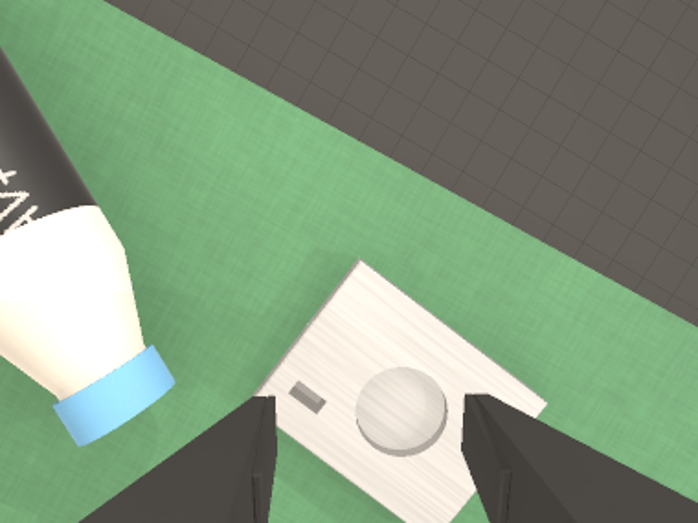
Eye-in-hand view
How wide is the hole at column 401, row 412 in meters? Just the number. 0.028
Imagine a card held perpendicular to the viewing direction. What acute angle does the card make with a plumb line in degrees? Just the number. 84
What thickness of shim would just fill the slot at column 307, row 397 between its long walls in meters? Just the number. 0.005
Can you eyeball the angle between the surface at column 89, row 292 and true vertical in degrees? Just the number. 37
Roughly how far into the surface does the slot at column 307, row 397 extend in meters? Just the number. 0.009
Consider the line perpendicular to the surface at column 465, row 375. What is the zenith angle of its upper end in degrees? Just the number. 0
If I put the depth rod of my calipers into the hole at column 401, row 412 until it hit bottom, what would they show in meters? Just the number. 0.005
